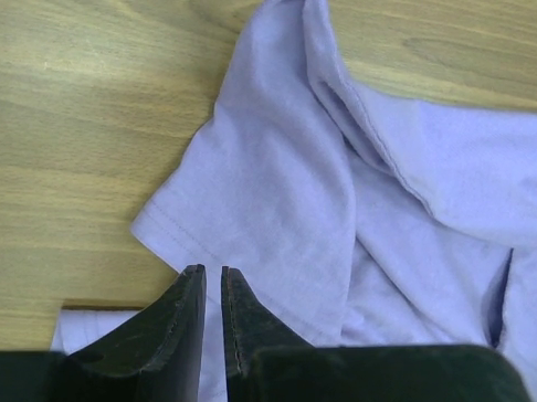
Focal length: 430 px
**For the cloth at pixel (385, 220), what's the left/right correction for the gripper? Answer in inches.**
3.9 to the right

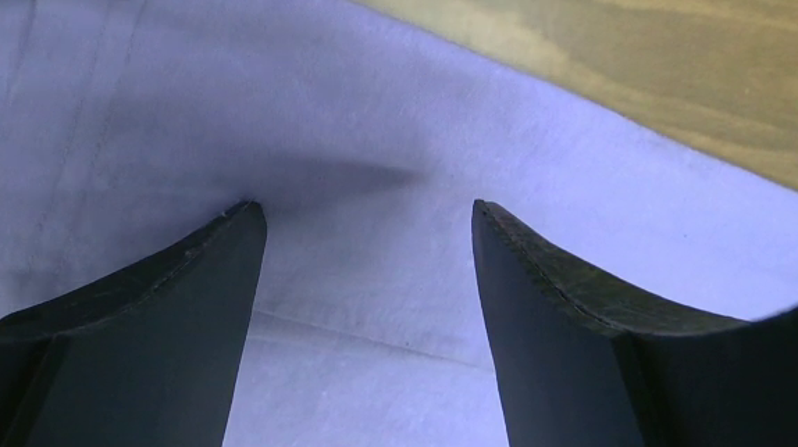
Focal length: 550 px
**For the cloth at pixel (123, 115), what's the left/right correction for the gripper? Answer in inches.**
2.3 to the left

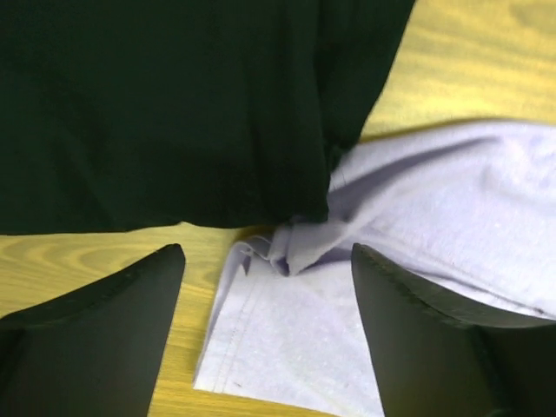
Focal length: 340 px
**For the cloth at pixel (454, 201), what's the left/right correction for the gripper? Answer in inches.**
4.2 to the right

